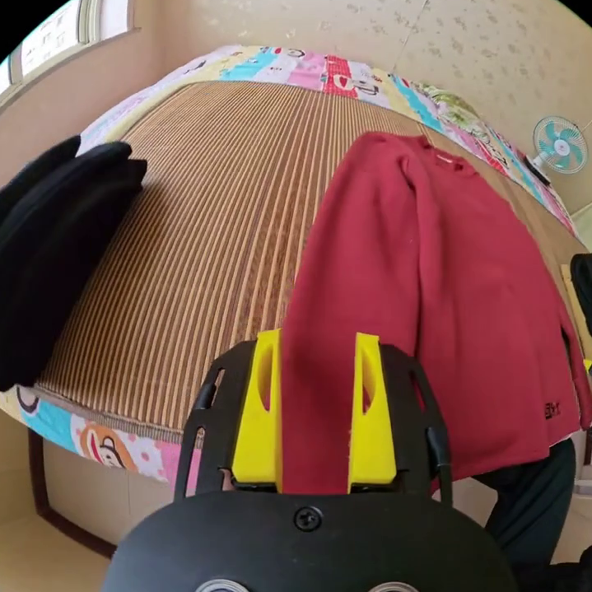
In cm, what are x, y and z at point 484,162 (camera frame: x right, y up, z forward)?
(71.1, 57.2, 65.8)

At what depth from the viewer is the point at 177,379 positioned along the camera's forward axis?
21.2 cm

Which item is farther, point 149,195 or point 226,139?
point 226,139

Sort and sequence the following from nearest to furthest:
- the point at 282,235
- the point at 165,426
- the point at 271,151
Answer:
the point at 165,426, the point at 282,235, the point at 271,151

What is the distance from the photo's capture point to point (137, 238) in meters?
0.282

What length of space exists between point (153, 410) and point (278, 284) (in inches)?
7.73

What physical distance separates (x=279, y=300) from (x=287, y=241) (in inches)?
3.49

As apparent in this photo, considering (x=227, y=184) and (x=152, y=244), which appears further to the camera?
(x=227, y=184)

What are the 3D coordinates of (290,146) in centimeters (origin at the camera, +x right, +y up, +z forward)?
(-1.7, 29.9, 42.0)

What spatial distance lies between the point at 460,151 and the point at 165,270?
955mm

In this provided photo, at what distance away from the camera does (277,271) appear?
0.933 ft

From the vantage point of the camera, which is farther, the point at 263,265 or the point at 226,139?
the point at 226,139

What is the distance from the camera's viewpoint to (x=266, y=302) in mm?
265

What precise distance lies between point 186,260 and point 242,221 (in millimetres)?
92

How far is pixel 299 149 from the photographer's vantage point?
418 millimetres

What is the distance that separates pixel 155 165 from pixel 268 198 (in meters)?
0.236

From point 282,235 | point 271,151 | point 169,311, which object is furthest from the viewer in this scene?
point 271,151

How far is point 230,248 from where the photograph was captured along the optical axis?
29.1 cm

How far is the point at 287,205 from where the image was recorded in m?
0.340

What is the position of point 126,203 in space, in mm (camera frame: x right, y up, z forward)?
(-259, 151, 297)

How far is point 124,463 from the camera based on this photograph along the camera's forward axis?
171 millimetres

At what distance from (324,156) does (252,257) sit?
11.00 inches

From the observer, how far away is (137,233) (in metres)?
0.286
